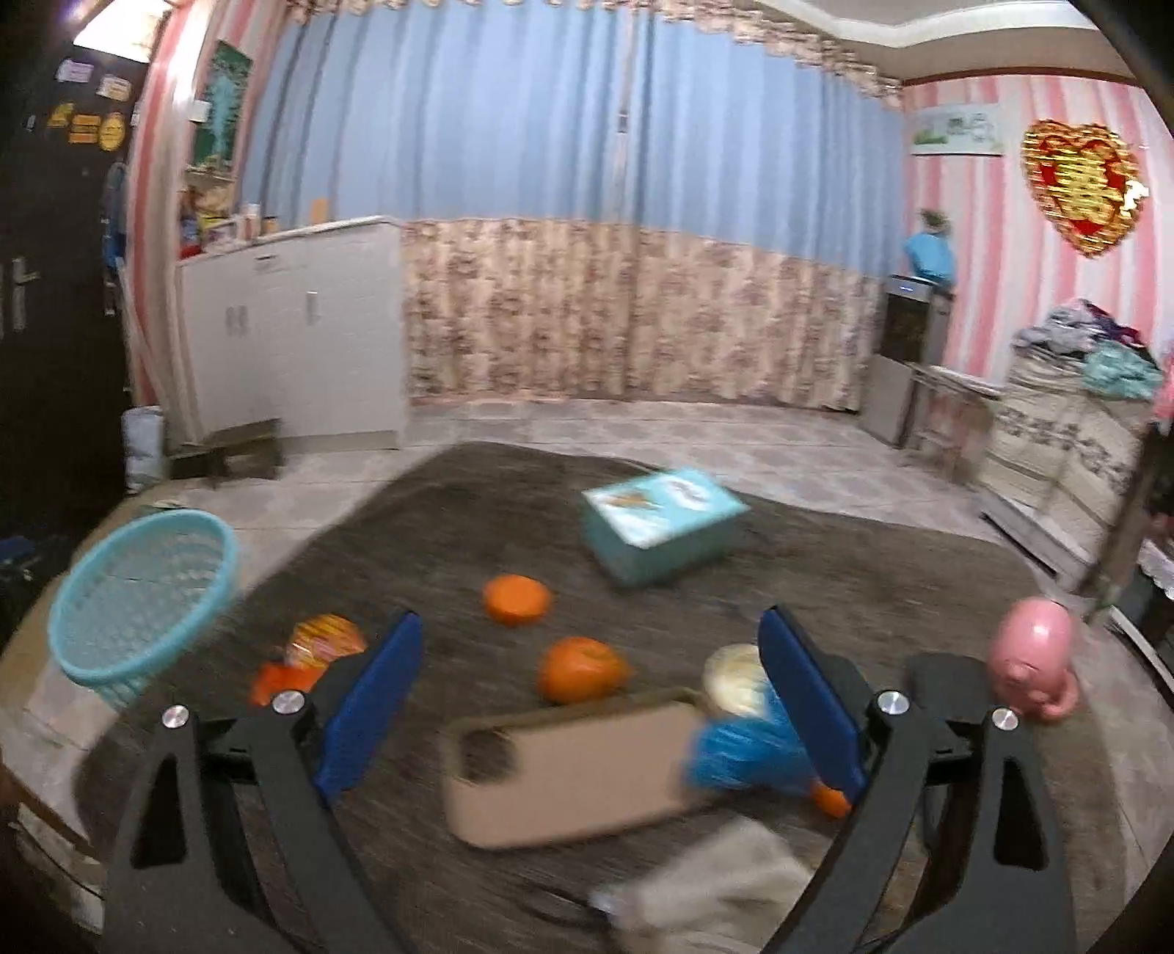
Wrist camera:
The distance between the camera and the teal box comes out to 33 cm.
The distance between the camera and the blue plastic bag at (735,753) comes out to 18 cm.
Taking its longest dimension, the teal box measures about 13 cm.
